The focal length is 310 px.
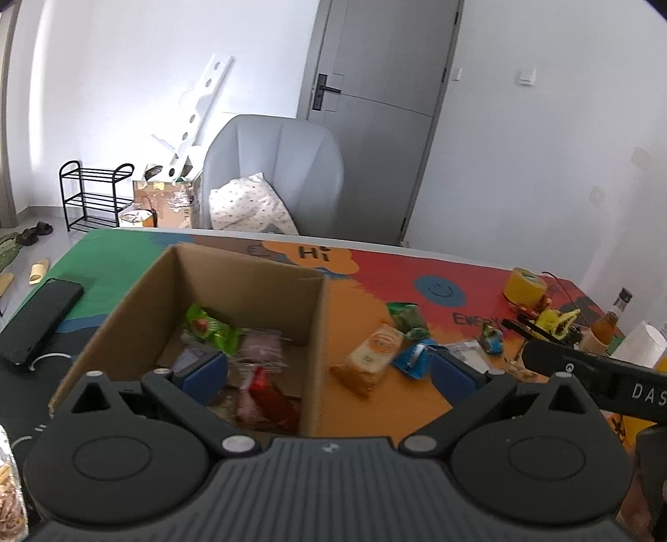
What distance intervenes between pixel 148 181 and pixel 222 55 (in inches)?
33.99

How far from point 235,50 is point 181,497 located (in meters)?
2.014

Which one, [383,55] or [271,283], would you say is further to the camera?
[383,55]

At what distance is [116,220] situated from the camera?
1.538 meters

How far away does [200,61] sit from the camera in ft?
4.606

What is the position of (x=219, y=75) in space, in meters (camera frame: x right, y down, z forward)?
(-0.642, -1.187, 1.441)

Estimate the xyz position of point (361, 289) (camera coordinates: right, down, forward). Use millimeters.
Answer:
(48, 15, 459)

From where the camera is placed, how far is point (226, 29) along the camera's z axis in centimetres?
131.2

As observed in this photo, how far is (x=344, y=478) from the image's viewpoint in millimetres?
50

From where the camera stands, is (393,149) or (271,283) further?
(393,149)

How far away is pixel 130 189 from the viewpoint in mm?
1582

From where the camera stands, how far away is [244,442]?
6.0 centimetres

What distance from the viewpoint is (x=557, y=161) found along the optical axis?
797 millimetres

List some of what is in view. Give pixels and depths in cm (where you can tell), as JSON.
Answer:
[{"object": "black phone", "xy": [40, 323]}, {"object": "green packet", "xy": [210, 327], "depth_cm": 28.4}, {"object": "grey armchair", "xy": [274, 166], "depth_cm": 102.0}, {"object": "grey door", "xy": [383, 104], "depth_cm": 167.3}]

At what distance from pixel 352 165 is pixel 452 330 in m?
1.680

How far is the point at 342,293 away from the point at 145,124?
1.932 metres

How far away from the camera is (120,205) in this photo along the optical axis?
1611 mm

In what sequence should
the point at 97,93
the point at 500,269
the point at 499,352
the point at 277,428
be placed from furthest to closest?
the point at 97,93, the point at 500,269, the point at 499,352, the point at 277,428
